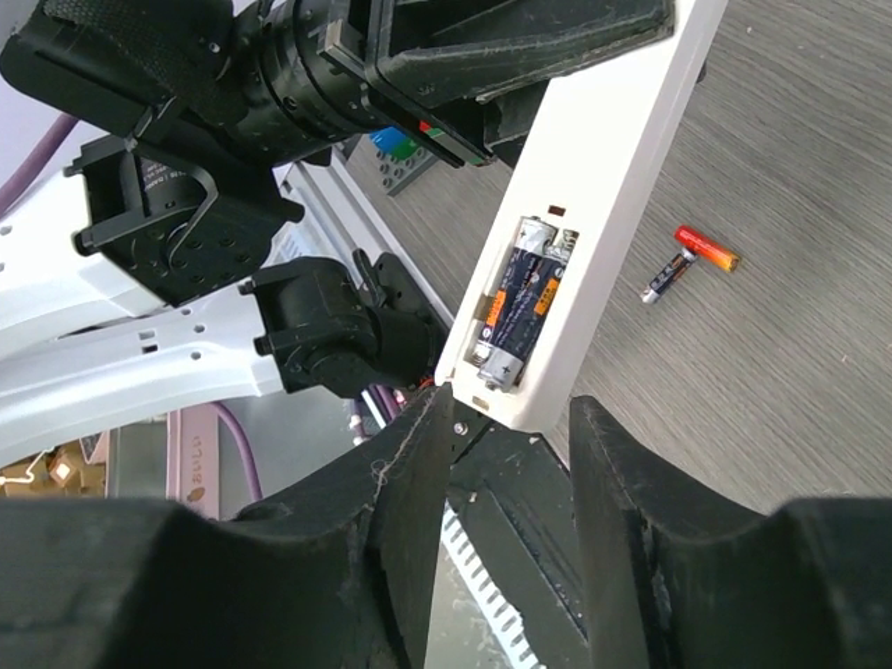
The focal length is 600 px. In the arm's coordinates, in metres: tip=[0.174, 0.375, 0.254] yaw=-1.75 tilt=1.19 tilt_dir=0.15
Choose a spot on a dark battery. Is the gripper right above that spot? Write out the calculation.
Dark battery: at (662, 282)
Going straight down, the gripper lands at: (551, 409)
Offset right in the image ≈ -0.063 m (measured in the arm's xy plane; from this camera angle, the point appears right of the landing spot)
Offset up in the image ≈ 0.093 m
Image right, in the arm's axes = (cos(yaw), sin(yaw)) = (cos(-1.75), sin(-1.75)) = (-0.178, -0.984)
Image up, in the arm's axes = (-sin(yaw), cos(yaw)) = (0.984, -0.178)
Move = offset right · image right + offset up · image up = -0.063 · (-0.178, -0.984) + 0.093 · (0.984, -0.178) = (0.103, 0.045) m
Target = tip + move = (0.174, 0.375) + (0.103, 0.045) = (0.277, 0.420) m
Distance to move = √(0.103² + 0.045²) = 0.112 m
Lined up (within 0.02 m)? 0.112 ≥ 0.02, so no
